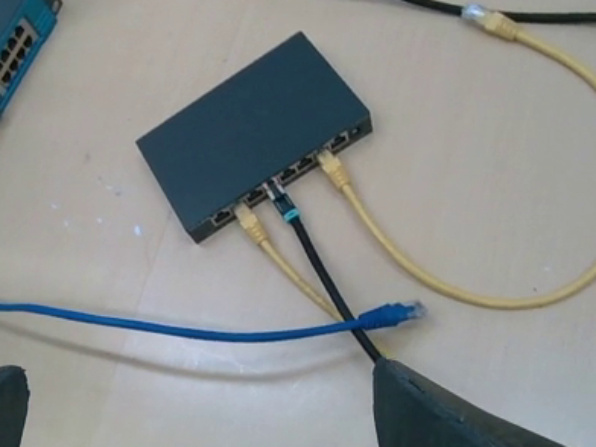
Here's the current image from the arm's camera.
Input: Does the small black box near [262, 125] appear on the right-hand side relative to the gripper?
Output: Yes
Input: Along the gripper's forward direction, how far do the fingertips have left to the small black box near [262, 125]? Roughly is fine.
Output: 0.31 m
